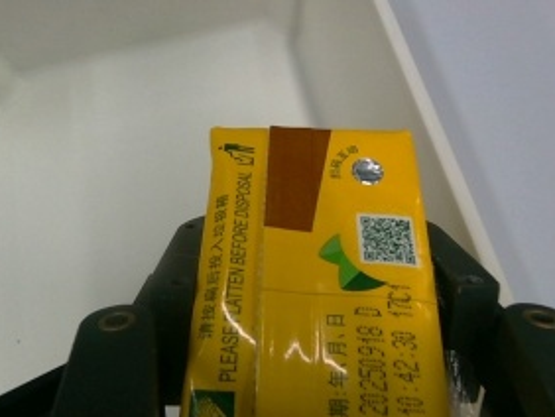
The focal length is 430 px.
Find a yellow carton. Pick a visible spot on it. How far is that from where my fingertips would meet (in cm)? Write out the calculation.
Where the fingertips would meet: at (314, 260), depth ≈ 11.2 cm
Yellow carton: at (317, 303), depth ≈ 7.3 cm
Ahead = object depth − fingertip depth = 7.3 − 11.2 = -3.9 cm
Right of the fingertips ≈ -0.3 cm
Down from the fingertips ≈ 0.5 cm
Straight-line distance = √(ahead² + right² + down²) = √((-3.9)² + (-0.3)² + 0.5²) = 3.9 cm
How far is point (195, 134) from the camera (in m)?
0.218
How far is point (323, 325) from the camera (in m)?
0.071
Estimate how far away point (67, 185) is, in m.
0.211
